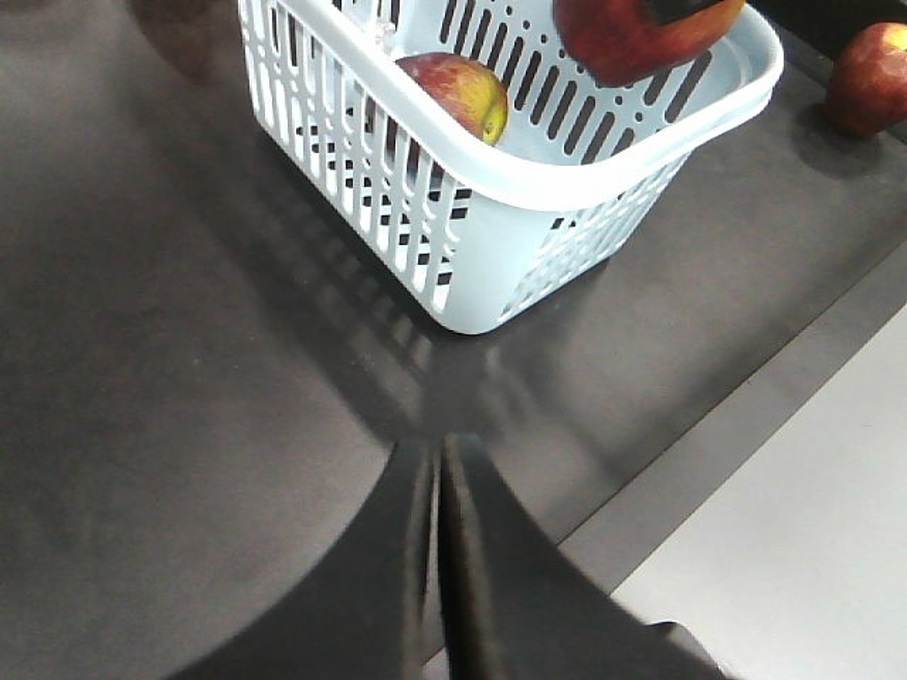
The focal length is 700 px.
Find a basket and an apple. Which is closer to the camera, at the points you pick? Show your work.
Basket: pixel (483, 227), depth ≈ 30.4 cm
Apple: pixel (868, 85), depth ≈ 52.9 cm
Comparison: 30.4 < 52.9
Closer: basket
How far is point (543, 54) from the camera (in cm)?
45.4
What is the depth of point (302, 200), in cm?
43.3
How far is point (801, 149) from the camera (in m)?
0.55
